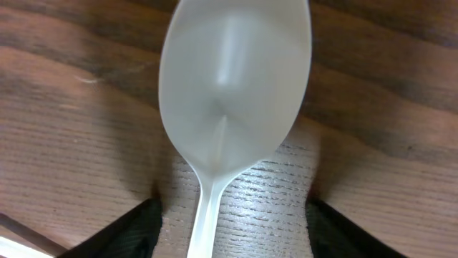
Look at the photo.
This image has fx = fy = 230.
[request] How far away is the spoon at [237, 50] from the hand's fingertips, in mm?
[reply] 65
